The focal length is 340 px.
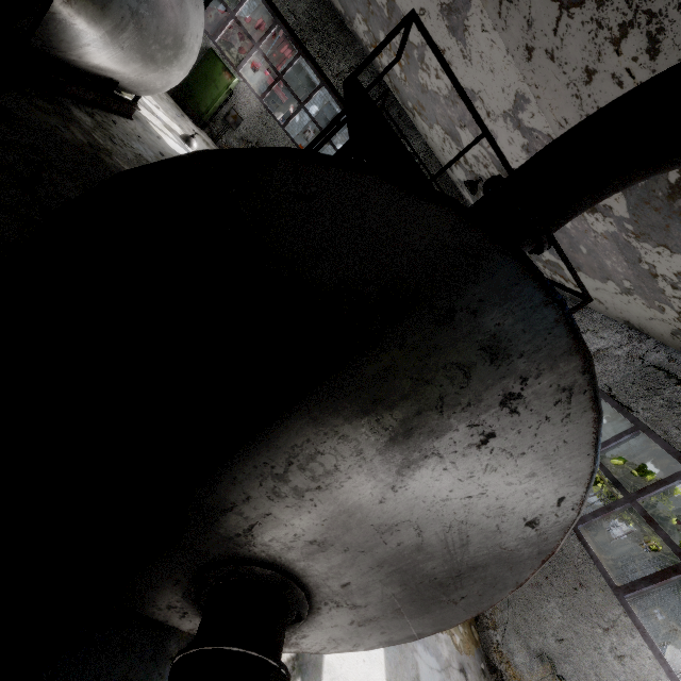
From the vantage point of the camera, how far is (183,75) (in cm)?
853

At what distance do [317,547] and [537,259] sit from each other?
13178mm

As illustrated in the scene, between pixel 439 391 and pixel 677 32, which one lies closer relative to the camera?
pixel 439 391

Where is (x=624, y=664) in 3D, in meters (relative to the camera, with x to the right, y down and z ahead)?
(4.29, 4.91, 5.16)

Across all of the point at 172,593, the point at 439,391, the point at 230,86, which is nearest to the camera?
the point at 439,391

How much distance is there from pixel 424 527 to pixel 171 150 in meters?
11.7

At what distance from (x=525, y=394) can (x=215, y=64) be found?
1709 centimetres

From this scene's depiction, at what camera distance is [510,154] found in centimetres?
875

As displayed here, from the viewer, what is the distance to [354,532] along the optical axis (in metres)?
2.20

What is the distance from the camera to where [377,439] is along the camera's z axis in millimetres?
1901

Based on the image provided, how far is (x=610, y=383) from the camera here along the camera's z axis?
28.5 feet

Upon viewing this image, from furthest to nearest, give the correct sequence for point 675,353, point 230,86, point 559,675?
1. point 230,86
2. point 675,353
3. point 559,675

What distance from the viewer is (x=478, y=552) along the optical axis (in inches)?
87.8

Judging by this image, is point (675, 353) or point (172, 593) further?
point (675, 353)

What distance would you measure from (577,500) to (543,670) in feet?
20.4

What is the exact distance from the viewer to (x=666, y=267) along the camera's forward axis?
6.41m

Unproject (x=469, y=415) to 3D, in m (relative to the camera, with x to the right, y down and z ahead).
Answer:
(0.69, 0.40, 1.81)

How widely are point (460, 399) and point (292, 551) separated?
1.56 meters

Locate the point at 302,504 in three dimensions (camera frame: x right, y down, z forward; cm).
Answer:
(-24, 102, 212)

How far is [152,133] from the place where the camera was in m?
9.65

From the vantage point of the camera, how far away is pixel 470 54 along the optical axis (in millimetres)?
7227

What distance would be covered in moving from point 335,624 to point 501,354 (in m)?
2.44
